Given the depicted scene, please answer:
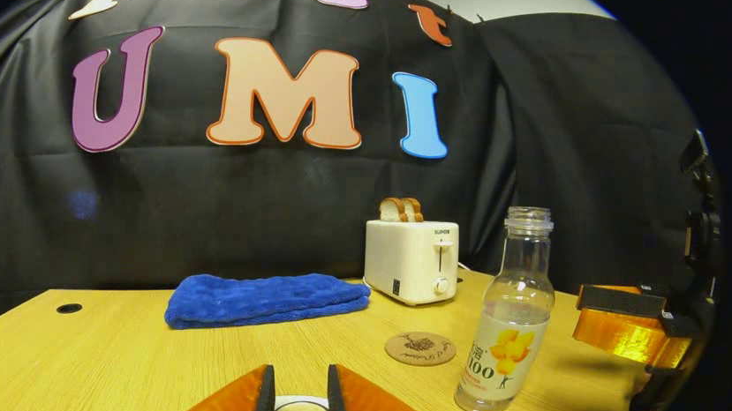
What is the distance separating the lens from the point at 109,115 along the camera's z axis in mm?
374

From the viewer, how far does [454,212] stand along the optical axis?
79.9 cm

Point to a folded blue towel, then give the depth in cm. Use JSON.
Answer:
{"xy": [267, 300], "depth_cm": 40.6}

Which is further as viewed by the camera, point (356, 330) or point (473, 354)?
point (356, 330)

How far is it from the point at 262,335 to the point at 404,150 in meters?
0.59

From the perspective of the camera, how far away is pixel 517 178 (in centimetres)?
84.9

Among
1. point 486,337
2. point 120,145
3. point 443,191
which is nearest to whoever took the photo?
point 486,337

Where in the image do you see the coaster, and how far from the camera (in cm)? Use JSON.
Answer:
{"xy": [419, 348], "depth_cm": 29.5}

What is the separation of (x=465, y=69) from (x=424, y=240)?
78.6 cm

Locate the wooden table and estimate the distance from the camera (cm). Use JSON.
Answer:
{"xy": [91, 356], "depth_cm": 15.8}

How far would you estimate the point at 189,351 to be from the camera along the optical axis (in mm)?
244

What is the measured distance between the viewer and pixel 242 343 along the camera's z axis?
0.29 meters

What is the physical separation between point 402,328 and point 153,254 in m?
0.50

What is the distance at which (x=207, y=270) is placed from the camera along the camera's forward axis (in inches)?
19.92

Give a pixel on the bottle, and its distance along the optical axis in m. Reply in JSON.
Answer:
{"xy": [505, 339], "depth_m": 0.160}

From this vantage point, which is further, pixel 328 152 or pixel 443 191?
pixel 443 191

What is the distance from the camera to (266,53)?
0.55 metres

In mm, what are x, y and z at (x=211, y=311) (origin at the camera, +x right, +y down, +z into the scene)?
(-221, 174, 338)

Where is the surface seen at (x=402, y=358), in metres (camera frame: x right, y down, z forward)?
(0.050, 0.191, 0.274)

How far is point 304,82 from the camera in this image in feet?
1.96

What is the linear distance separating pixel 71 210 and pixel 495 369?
74.5cm
